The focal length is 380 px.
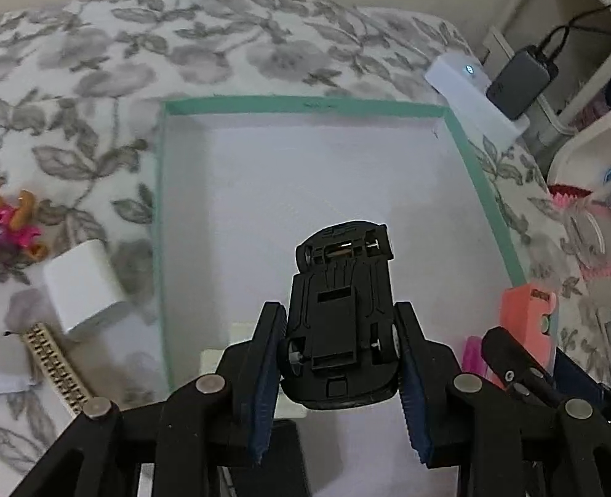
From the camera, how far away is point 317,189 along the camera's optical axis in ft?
0.863

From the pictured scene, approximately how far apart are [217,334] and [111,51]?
0.272 meters

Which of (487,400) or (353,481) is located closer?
(487,400)

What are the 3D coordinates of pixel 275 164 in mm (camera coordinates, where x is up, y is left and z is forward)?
(60, 22, 265)

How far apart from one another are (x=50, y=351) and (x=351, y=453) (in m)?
0.176

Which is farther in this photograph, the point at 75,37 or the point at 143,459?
the point at 75,37

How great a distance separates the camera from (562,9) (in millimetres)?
426

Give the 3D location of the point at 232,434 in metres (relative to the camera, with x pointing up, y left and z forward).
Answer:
(-0.039, 0.016, 0.072)

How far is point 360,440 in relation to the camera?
0.652 ft

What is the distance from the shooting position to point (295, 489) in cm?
15.7

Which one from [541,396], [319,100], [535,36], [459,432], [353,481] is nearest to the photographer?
[459,432]

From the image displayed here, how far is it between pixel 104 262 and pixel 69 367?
63mm

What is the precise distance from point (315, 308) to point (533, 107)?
0.465 m

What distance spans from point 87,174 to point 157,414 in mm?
215

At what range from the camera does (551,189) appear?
1.116 ft

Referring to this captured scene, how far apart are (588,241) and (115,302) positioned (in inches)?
16.26

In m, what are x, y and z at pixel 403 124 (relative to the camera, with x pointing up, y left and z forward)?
(0.105, -0.083, 0.301)

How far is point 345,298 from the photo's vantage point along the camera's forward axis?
11.4cm

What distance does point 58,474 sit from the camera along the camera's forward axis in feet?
0.173

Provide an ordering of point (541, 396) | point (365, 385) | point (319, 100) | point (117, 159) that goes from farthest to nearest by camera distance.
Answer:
1. point (319, 100)
2. point (117, 159)
3. point (541, 396)
4. point (365, 385)

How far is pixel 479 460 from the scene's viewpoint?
55 millimetres

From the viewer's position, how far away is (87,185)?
0.755 ft

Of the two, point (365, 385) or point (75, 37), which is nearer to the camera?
point (365, 385)
